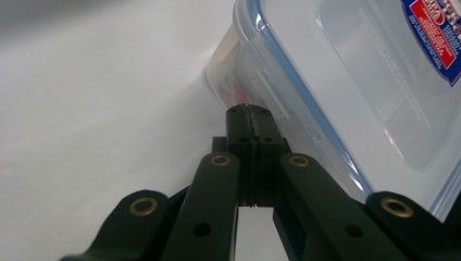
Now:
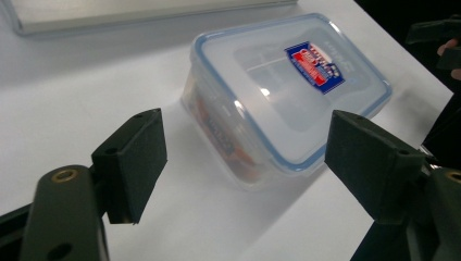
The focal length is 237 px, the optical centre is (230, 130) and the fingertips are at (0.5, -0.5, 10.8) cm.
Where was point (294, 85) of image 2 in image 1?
[408, 68]
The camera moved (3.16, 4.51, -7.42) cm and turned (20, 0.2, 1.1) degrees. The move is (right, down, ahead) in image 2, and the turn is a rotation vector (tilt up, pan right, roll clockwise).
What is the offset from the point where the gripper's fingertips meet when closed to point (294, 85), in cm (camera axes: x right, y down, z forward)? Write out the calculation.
Match in image 1: (408, 68)
Lens distortion: small
With the camera's turn undone = (408, 68) rotated by (-20, -0.2, -1.1) degrees = (401, 149)
Shift in x = 401 - 294 = 107 px
Pixels from centre = 401 - 230 = 171 px
Depth = (focal length * move right - pixels from centre * move ahead) / shift = (237 * 3.16 - 171 * (-7.42)) / 107 = (748.92 - (-1268.82)) / 107 = 2017.74 / 107 = 18.9 cm
Right of the camera = (x - centre x) * depth / focal length = (294 - 230) * 18.9 / 237 = 5.1 cm
Down from the camera = (y - centre y) * depth / focal length = (85 - 130) * 18.9 / 237 = -3.6 cm
From the fingertips = (right, down, depth) - fingertips = (5.1, -3.6, 18.9) - (0.5, -0.5, 10.8) = (4.6, -3.1, 8.1) cm
Between the fingers? no
